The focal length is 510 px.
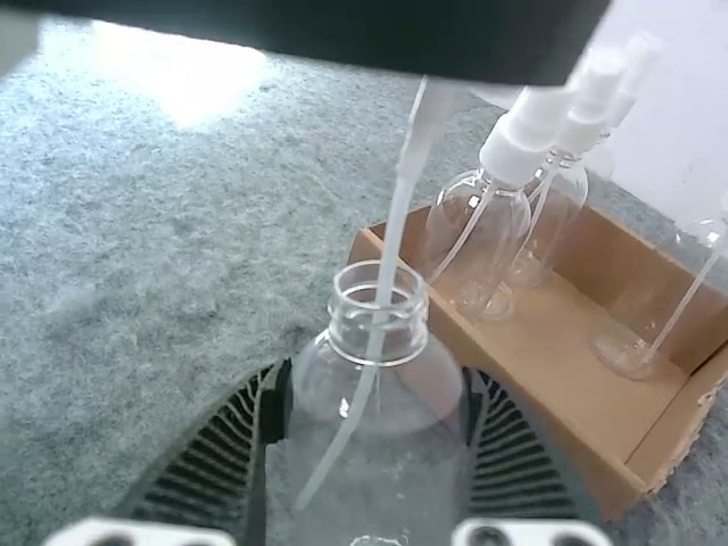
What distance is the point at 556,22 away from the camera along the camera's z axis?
0.274 ft

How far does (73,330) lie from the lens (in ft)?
0.77

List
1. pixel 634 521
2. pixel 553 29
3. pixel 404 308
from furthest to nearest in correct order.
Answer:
pixel 634 521, pixel 404 308, pixel 553 29

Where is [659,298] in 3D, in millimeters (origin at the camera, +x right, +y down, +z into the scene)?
(168, 14, 304)

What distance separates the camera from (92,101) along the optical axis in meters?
0.37

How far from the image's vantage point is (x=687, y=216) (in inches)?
17.47

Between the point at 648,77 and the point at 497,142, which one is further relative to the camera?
the point at 648,77

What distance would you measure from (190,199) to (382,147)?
0.17 m

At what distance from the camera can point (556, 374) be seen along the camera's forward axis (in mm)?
282

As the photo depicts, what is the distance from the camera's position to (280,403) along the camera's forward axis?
125 millimetres

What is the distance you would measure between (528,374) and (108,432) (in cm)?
20.3

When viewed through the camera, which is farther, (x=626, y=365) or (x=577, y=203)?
(x=626, y=365)

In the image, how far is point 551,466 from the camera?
0.303ft

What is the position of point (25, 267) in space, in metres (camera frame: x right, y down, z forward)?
(-0.171, -0.003, 0.252)

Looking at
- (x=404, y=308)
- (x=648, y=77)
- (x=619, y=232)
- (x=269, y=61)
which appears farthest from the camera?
(x=269, y=61)

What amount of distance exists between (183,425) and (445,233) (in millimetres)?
136

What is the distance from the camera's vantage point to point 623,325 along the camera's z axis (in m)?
0.32

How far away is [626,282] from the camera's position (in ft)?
1.04

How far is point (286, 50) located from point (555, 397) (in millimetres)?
239

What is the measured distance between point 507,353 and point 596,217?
4.12 inches

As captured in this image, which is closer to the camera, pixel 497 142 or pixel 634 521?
pixel 497 142

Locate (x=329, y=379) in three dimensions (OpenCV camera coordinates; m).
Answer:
(-0.011, 0.025, 0.122)

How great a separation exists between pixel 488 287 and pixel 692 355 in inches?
6.04
